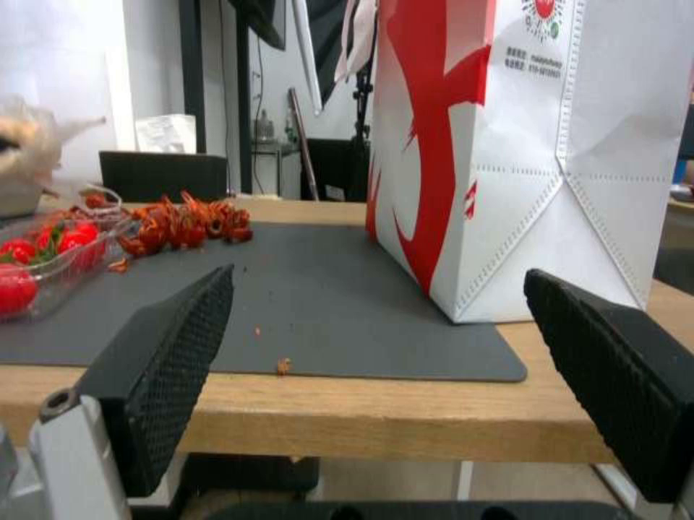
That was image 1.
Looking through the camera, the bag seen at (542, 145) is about 0.273 meters away.
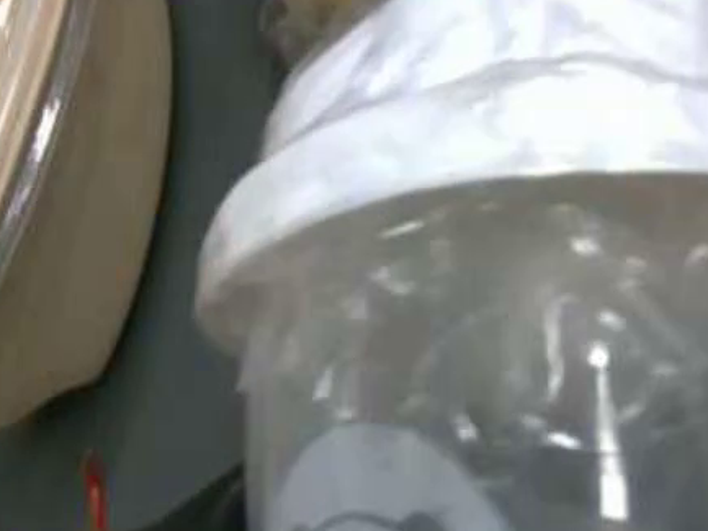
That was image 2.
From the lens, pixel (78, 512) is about 0.256 meters away.
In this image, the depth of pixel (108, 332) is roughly 0.265 meters.
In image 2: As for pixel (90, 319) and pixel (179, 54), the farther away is pixel (179, 54).
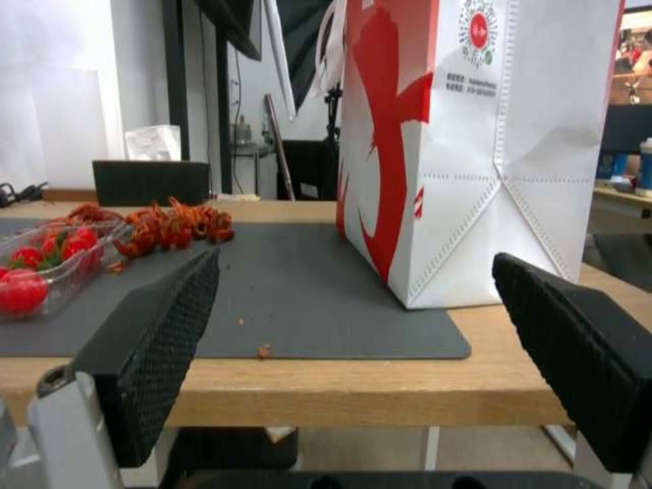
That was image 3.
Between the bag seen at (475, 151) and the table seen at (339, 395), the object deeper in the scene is the bag.
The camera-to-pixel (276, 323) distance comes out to 0.290 meters.
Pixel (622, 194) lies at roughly 1.016 meters from the camera.
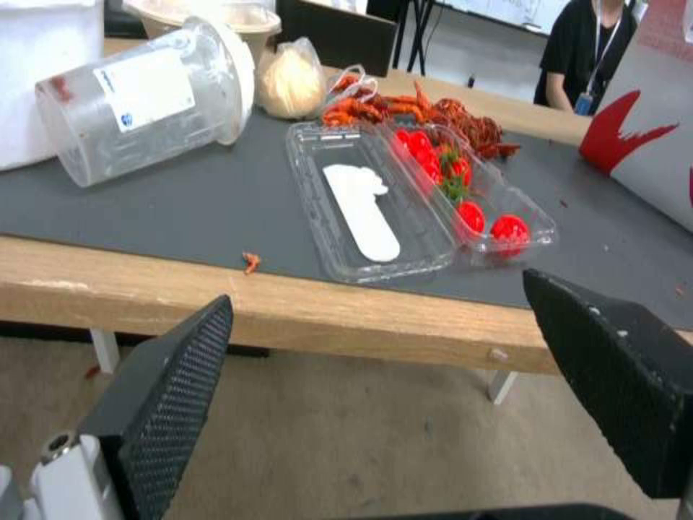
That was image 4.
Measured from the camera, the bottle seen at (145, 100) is 0.254 meters away.
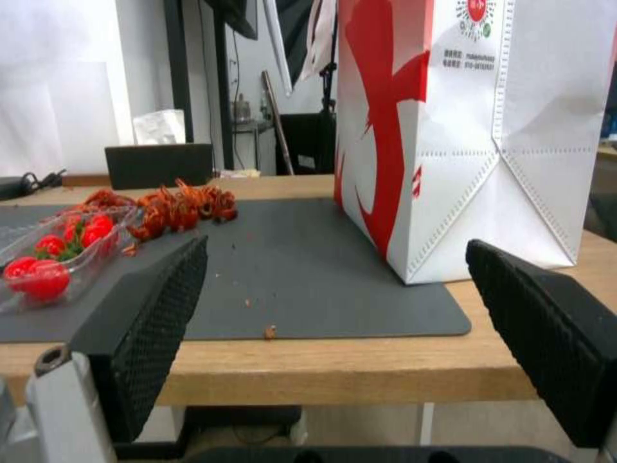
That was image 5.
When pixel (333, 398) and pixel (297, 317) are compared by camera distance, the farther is pixel (297, 317).
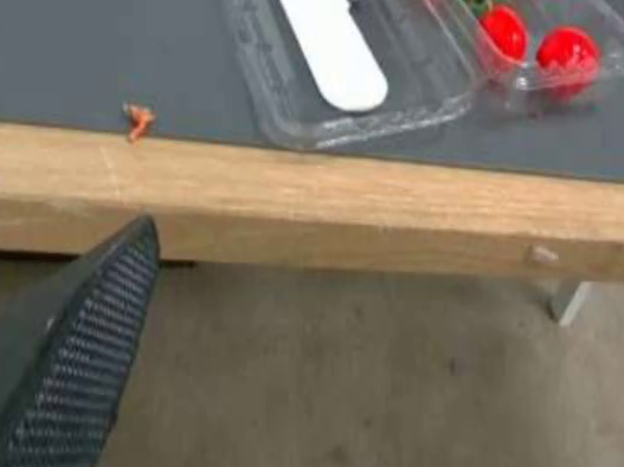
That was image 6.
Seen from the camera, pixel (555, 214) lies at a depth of 0.248 meters.
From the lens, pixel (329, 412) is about 1.012 meters away.
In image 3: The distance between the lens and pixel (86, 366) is 0.070 meters.
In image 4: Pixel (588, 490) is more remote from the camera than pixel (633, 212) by 0.600 meters.
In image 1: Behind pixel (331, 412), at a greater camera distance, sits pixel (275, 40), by 1.247 meters.
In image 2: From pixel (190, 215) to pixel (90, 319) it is 0.038 meters.
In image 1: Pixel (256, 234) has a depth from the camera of 0.523 meters.
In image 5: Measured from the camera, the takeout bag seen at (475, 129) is 0.285 meters away.
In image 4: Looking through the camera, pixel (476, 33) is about 2.609 meters away.
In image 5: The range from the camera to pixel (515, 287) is 0.093 meters.
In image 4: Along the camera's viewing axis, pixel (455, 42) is 2.636 meters out.
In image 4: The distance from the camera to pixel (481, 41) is 2.638 meters.
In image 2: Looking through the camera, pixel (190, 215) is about 0.267 meters away.
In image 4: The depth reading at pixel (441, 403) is 1.153 meters.
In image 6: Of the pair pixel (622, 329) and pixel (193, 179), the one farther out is pixel (622, 329).
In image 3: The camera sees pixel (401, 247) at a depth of 0.319 meters.
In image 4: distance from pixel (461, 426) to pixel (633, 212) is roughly 0.785 meters
